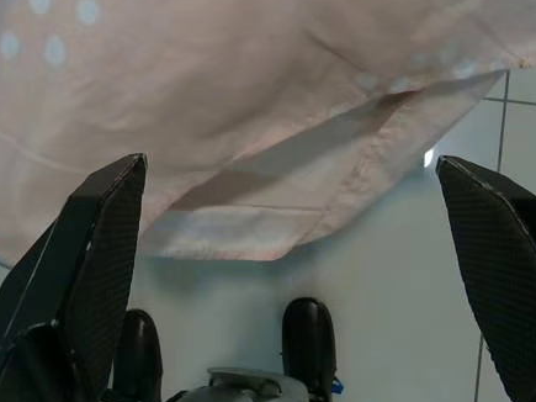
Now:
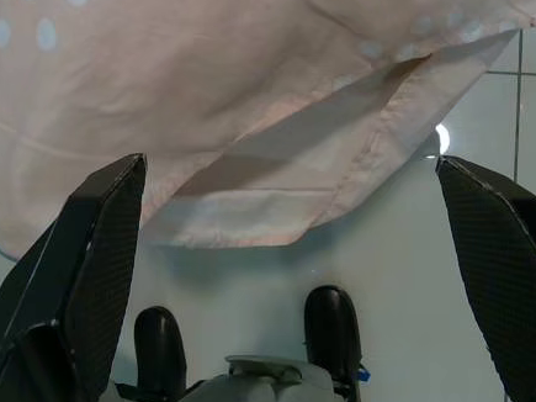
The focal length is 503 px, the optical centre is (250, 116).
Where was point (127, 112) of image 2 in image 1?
[128, 130]
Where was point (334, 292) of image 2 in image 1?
[313, 305]
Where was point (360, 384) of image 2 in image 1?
[333, 396]
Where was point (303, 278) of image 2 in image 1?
[283, 290]
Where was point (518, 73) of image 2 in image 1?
[503, 100]
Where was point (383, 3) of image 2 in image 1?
[382, 38]
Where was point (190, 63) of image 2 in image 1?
[193, 86]
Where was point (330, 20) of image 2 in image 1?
[330, 52]
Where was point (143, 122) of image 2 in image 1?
[143, 140]
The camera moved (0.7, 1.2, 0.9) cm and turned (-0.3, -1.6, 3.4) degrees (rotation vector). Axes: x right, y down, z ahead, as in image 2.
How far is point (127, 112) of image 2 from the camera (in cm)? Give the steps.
In image 1: (128, 130)
Lens distortion: small
With the camera's turn undone = (128, 130) rotated by (0.3, 1.6, -3.4) degrees = (144, 134)
Parallax in y = 134 - 112 = 22 px
Pixels from centre = 134 - 116 = 18 px
Depth = (focal length × move down - pixels from centre × move ahead) / parallax = (503 × 1.2 - 18 × 0.9) / 22 = (603.6 - 16.2) / 22 = 587.4 / 22 = 26.7 cm
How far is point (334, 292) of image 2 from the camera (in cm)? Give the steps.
In image 1: (313, 305)
Lens distortion: small
With the camera's turn undone = (313, 305) rotated by (0.3, 1.6, -3.4) degrees = (338, 298)
Parallax in y = 298 - 292 = 6 px, too small to triangulate
Depth by eye ≈ 69.8 cm
